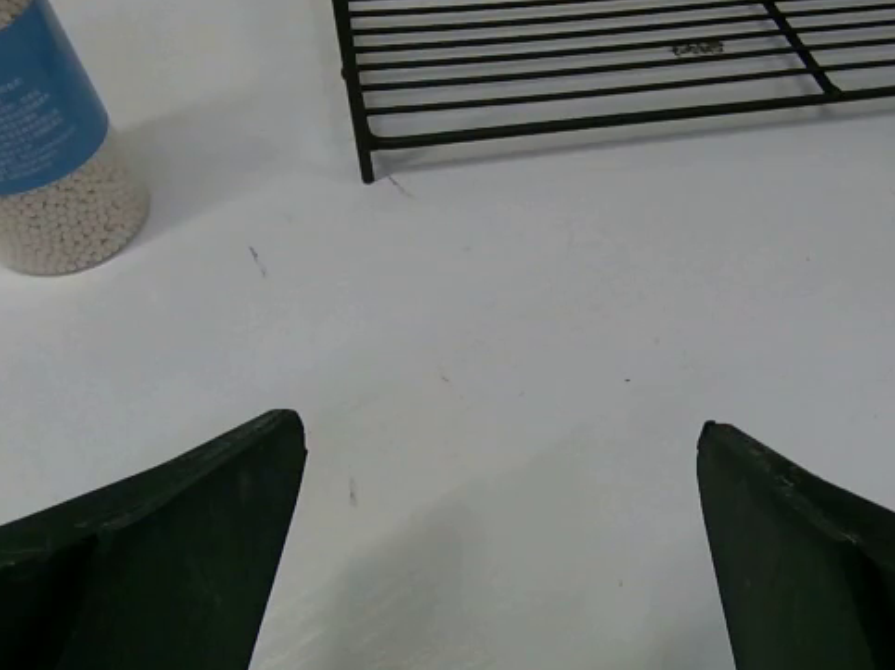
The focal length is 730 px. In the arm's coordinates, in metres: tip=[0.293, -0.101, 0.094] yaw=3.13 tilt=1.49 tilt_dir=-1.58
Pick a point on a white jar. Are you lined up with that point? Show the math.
White jar: at (30, 165)
Where the gripper would land if lowered vertically: (489, 566)
Error right in the image ≈ -0.150 m
Error up in the image ≈ 0.104 m
Image right, in the arm's axes = (cos(yaw), sin(yaw)) = (cos(3.13), sin(3.13)) = (-1.000, 0.012)
Image up, in the arm's axes = (-sin(yaw), cos(yaw)) = (-0.012, -1.000)
Move = error right × image right + error up × image up = -0.150 × (-1.000, 0.012) + 0.104 × (-0.012, -1.000) = (0.149, -0.106) m
Goal = tip + move = (0.293, -0.101) + (0.149, -0.106) = (0.442, -0.207) m
Distance to move = √(0.149² + (-0.106)²) = 0.183 m
Lined up (within 0.02 m)? 0.183 ≥ 0.02, so no
